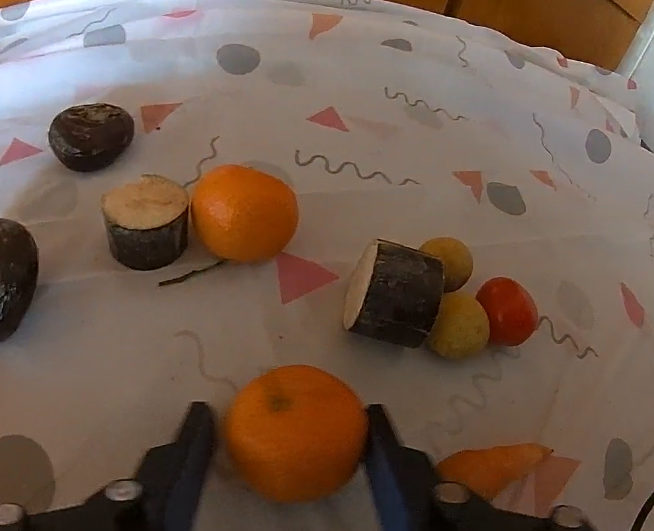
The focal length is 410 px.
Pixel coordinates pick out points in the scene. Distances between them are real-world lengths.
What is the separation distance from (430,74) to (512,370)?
0.801 ft

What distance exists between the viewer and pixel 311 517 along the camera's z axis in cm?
10.5

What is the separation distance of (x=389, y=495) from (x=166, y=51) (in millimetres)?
280

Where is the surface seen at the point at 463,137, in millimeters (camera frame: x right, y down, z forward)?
(99, -92, 270)

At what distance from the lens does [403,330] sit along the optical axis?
136 millimetres

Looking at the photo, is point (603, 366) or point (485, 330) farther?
point (603, 366)

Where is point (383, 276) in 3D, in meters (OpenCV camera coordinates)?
(0.018, 0.003, 0.131)

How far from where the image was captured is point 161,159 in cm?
18.5

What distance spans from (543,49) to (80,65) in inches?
20.60

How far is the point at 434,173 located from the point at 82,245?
189 mm

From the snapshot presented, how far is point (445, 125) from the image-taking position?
0.274 metres

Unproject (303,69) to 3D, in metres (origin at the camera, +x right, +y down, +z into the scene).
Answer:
(-0.014, -0.142, 0.269)

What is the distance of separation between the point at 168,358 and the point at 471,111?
0.288 metres

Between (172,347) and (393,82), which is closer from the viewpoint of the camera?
(172,347)

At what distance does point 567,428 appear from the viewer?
14.5 centimetres

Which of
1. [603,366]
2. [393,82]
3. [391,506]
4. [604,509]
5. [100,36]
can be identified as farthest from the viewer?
[393,82]

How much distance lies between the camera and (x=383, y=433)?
10.0cm

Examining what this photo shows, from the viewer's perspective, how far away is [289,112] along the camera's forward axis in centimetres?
23.7

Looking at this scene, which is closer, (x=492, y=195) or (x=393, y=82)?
(x=492, y=195)

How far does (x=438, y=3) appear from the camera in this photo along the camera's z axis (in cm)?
40.0

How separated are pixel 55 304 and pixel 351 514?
0.126m

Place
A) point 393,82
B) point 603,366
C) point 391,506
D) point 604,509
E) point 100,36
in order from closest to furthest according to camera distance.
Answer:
1. point 391,506
2. point 604,509
3. point 603,366
4. point 100,36
5. point 393,82

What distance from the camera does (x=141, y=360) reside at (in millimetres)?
122
